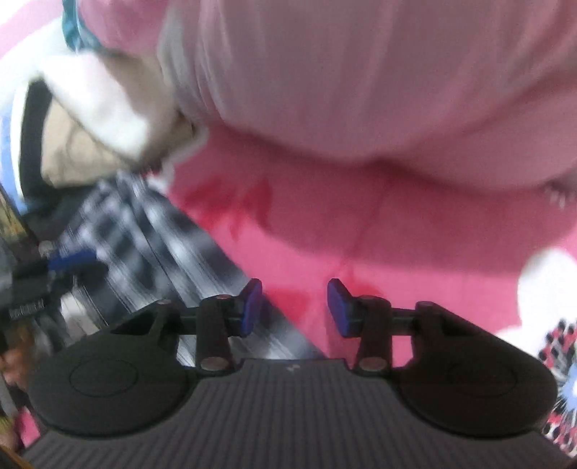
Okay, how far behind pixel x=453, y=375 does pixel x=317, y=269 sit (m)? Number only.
0.157

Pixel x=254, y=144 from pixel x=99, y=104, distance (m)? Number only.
0.263

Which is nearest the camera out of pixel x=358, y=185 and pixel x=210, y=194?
pixel x=358, y=185

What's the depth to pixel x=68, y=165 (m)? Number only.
0.282

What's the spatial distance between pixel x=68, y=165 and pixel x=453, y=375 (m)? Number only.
0.451

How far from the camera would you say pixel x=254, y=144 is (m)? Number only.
0.320

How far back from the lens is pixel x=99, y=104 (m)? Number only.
0.299

